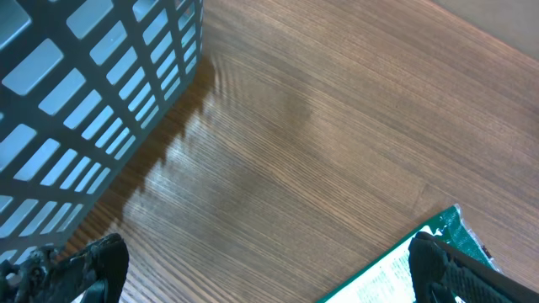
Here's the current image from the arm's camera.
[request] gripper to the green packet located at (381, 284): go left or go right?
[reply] My answer: right.
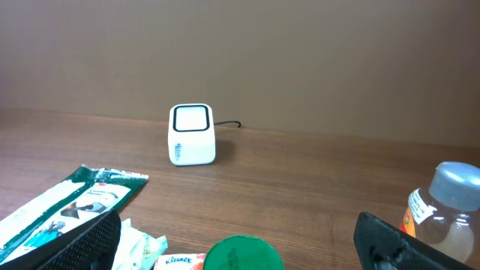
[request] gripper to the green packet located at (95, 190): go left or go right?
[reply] My answer: left.
